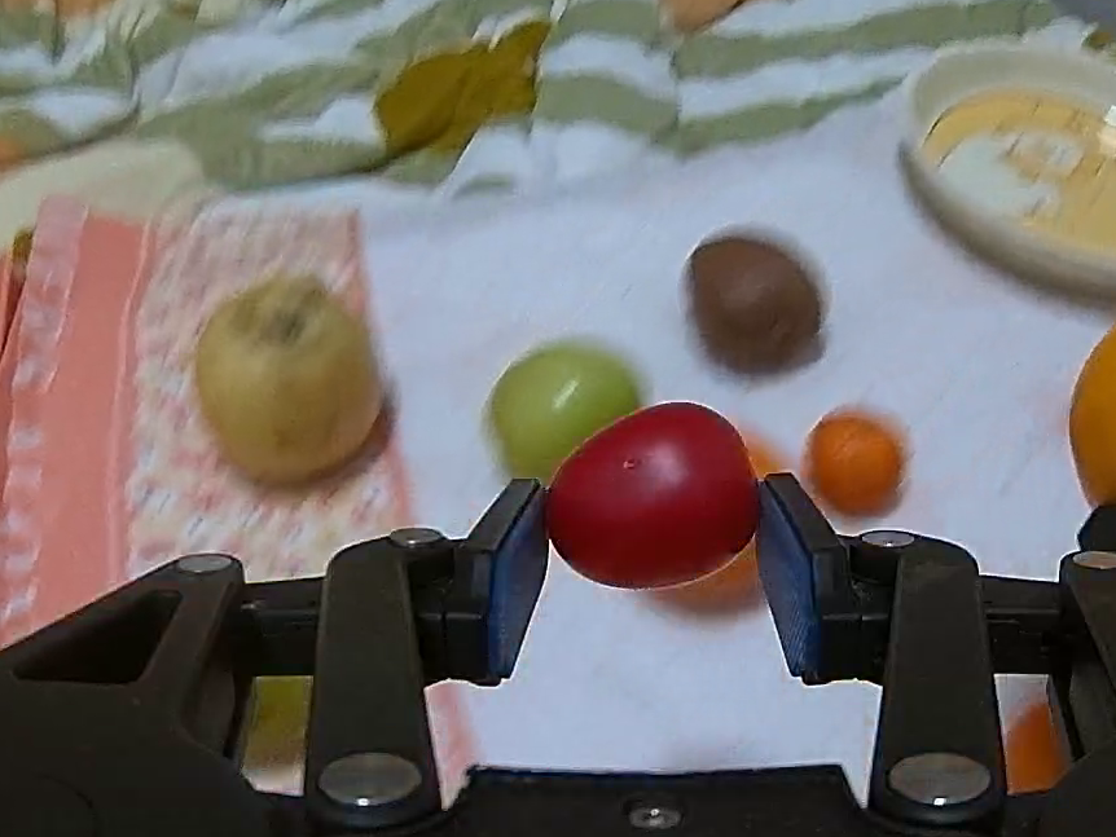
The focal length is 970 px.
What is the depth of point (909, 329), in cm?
40.0
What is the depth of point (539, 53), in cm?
86.4
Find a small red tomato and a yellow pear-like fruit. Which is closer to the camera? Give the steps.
Small red tomato: pixel (651, 503), depth ≈ 14.1 cm
Yellow pear-like fruit: pixel (284, 364), depth ≈ 30.7 cm
Compare the depths: 14.1 < 30.7
Closer: small red tomato
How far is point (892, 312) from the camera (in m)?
0.407
